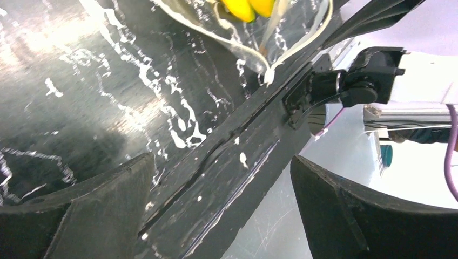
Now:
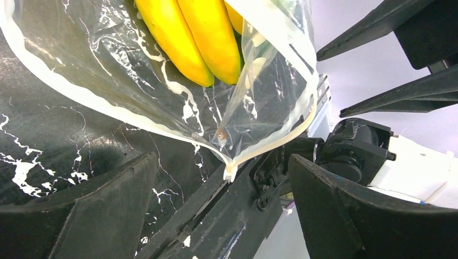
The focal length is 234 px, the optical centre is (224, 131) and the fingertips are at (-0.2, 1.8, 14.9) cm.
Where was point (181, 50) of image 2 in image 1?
out of view
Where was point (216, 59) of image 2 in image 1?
out of view
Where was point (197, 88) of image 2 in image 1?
[241, 25]
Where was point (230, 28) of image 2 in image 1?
out of view
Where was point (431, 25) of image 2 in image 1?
out of view
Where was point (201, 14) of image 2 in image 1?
out of view
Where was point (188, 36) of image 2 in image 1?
out of view
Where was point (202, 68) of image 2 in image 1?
[245, 5]
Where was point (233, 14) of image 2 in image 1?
out of view
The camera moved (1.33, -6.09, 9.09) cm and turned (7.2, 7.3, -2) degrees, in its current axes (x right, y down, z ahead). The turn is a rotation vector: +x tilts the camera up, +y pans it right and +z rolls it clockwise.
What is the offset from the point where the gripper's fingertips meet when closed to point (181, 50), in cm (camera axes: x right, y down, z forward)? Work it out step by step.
In image 1: out of view, so can't triangulate
Depth ≈ 20.4 cm
Right of the camera = (x - centre x) · depth / focal length = (181 - 224) · 20.4 / 234 = -3.7 cm
Down from the camera = (y - centre y) · depth / focal length = (50 - 131) · 20.4 / 234 = -7.1 cm
From the fingertips = (right, down, depth) - fingertips = (-3.7, -7.1, 20.4) - (-0.2, 1.8, 14.9) = (-3.5, -8.9, 5.5) cm
Would the fingertips close on that exact spot? no
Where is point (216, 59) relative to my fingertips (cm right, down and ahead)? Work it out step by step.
In image 1: out of view, so can't triangulate
Depth ≈ 20.2 cm
Right of the camera = (x - centre x) · depth / focal length = (216 - 224) · 20.2 / 234 = -0.7 cm
Down from the camera = (y - centre y) · depth / focal length = (59 - 131) · 20.2 / 234 = -6.2 cm
From the fingertips = (right, down, depth) - fingertips = (-0.7, -6.2, 20.2) - (-0.2, 1.8, 14.9) = (-0.5, -8.0, 5.3) cm
Would the fingertips close on that exact spot? no
